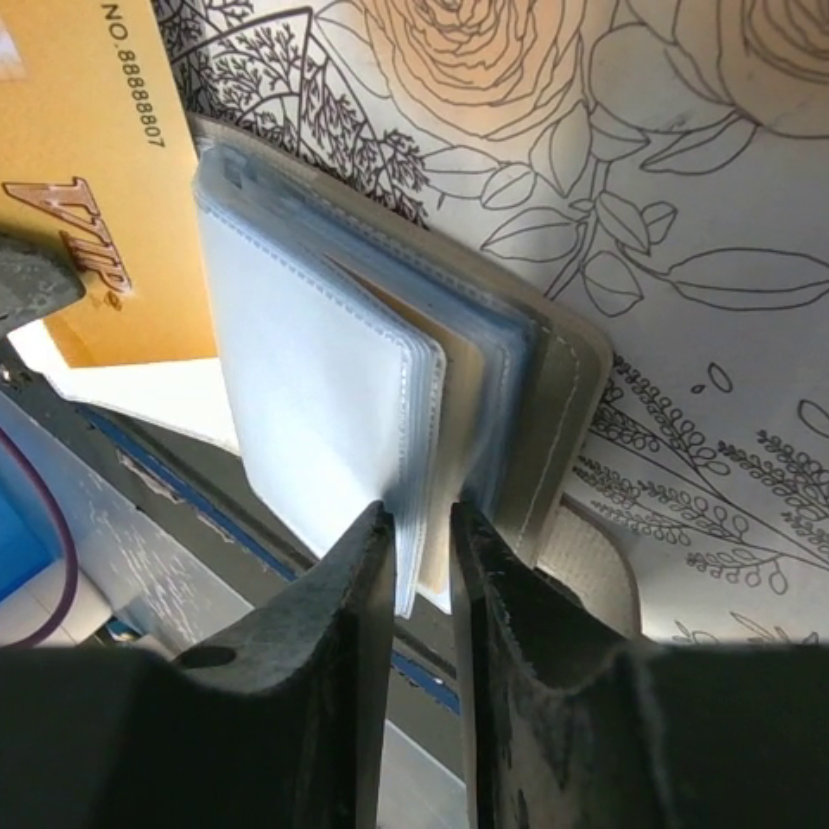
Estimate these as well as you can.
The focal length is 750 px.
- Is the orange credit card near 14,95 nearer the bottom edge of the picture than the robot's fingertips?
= No.
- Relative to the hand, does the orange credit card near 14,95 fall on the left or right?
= left
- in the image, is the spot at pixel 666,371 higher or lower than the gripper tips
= Higher.
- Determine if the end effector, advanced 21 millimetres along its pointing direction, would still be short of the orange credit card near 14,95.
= Yes.
